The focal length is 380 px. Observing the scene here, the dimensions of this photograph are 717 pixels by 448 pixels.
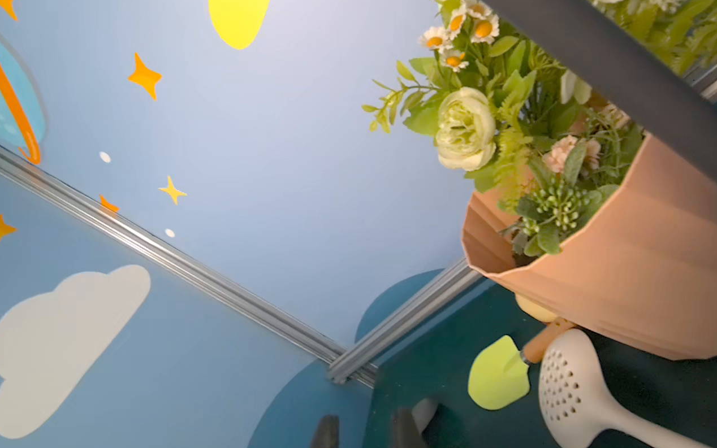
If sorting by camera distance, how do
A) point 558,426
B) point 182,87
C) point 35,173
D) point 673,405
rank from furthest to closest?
point 35,173 > point 182,87 > point 558,426 > point 673,405

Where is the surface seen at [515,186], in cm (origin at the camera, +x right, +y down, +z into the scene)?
(12.0, -2.7, 29.4)

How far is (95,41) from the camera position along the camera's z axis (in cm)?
55.1

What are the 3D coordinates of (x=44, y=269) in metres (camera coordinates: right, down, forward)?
(-0.577, 0.077, 0.682)

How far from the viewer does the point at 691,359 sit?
32.8 centimetres

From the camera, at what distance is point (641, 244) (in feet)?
0.85

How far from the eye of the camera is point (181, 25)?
501 mm

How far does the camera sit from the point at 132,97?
593mm

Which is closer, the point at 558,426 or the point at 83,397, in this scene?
the point at 558,426

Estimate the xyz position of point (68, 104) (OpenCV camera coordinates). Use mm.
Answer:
(-497, -191, 634)

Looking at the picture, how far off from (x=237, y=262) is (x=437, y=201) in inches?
16.87

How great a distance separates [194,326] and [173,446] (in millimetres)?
198

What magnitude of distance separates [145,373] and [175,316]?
0.362 feet

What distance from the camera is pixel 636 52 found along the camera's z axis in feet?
0.45

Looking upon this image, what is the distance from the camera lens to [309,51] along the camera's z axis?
0.48m

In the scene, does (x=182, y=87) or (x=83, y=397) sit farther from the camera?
(x=83, y=397)

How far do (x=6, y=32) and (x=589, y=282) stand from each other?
0.85m

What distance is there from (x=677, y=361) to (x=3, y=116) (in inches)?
41.43

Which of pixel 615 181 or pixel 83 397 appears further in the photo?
pixel 83 397

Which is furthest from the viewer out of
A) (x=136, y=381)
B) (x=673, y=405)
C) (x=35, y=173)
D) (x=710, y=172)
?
(x=35, y=173)

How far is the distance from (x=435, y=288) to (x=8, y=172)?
84.6cm

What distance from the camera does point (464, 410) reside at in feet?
1.76

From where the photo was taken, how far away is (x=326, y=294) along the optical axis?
0.76 meters
